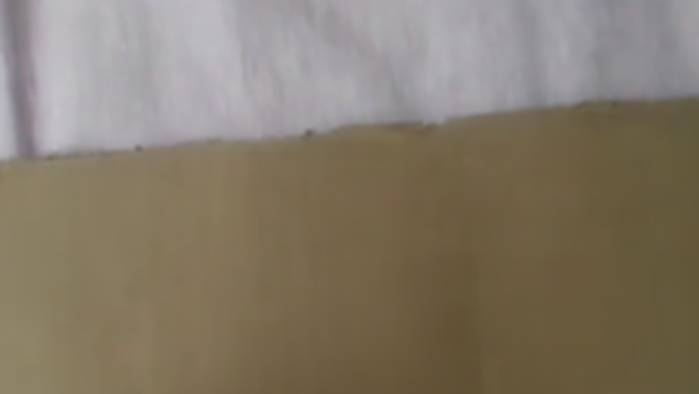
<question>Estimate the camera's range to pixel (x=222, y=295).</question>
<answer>14.5 inches</answer>
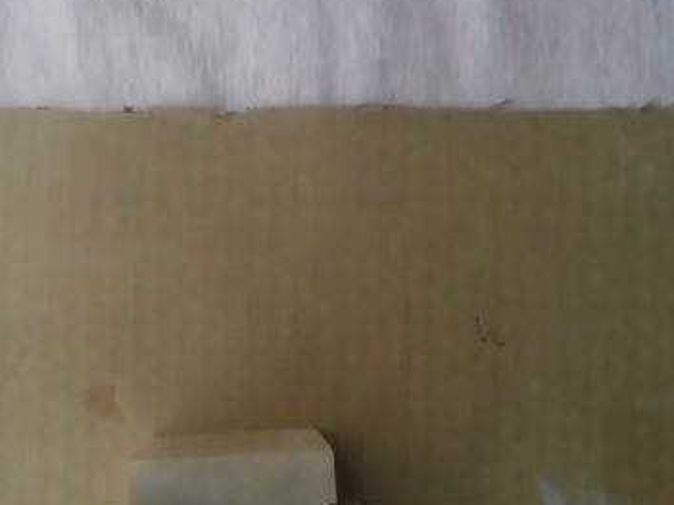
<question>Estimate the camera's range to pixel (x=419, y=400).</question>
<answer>12.2 inches</answer>
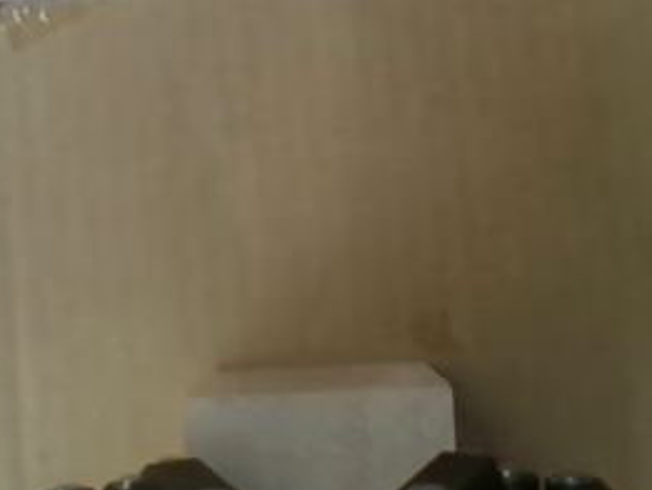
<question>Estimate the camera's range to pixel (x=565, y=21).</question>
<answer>12.3 inches</answer>
